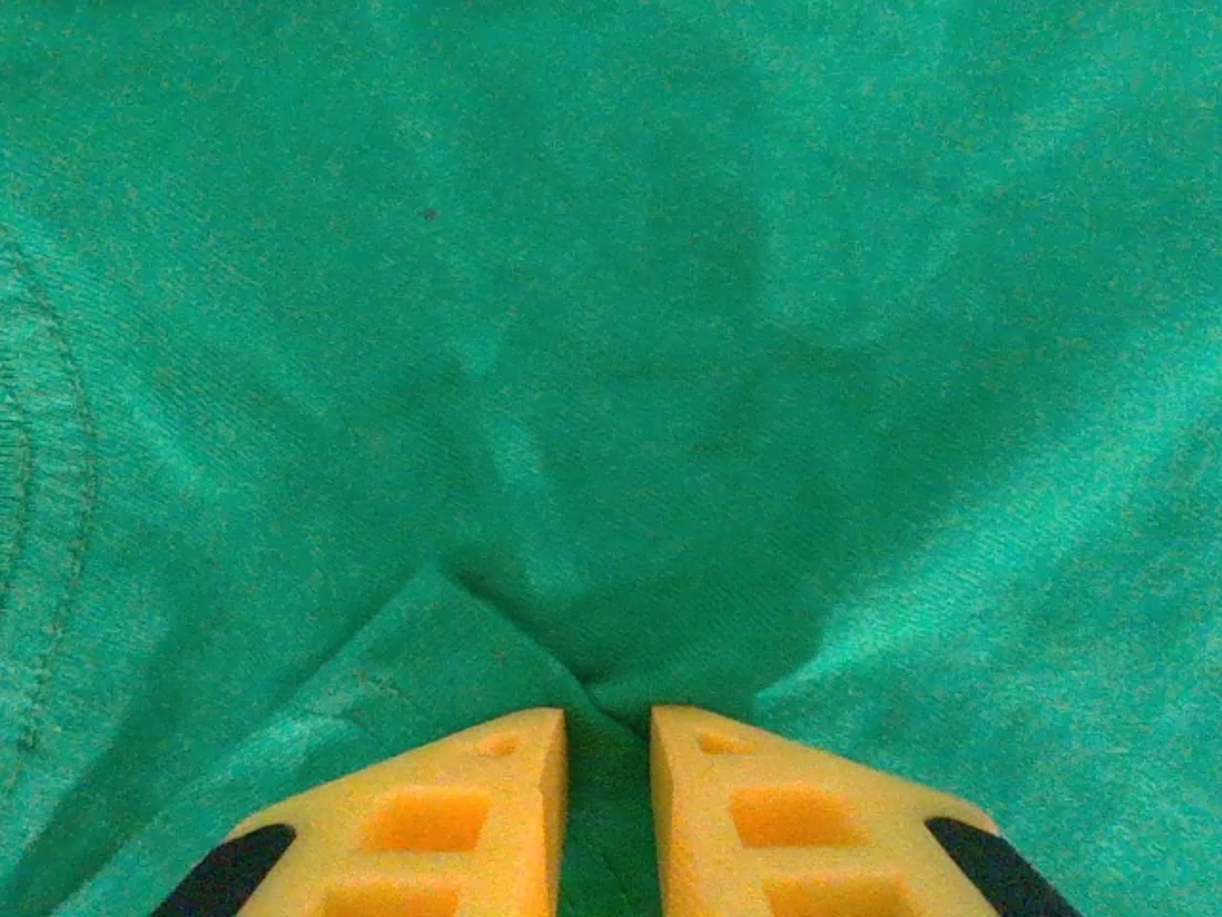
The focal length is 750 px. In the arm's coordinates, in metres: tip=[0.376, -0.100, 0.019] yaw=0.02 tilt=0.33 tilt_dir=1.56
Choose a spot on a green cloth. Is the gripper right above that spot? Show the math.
Green cloth: pixel (608, 358)
Spot straight below the gripper: (606, 744)
Error right in the picture: about 0.001 m
Error up in the picture: about 0.047 m
Picture right, in the arm's axes = (cos(yaw), sin(yaw)) = (cos(0.02), sin(0.02)) = (1.000, 0.020)
Picture up, in the arm's axes = (-sin(yaw), cos(yaw)) = (-0.020, 1.000)
Move = error right * picture right + error up * picture up = 0.001 * (1.000, 0.020) + 0.047 * (-0.020, 1.000) = (0.000, 0.047) m
New position = tip + move = (0.376, -0.100) + (0.000, 0.047) = (0.376, -0.053) m
Length of the move = sqrt(0.000^2 + 0.047^2) = 0.047 m
Lined up (within 0.02 m)? 0.047 >= 0.02, so no
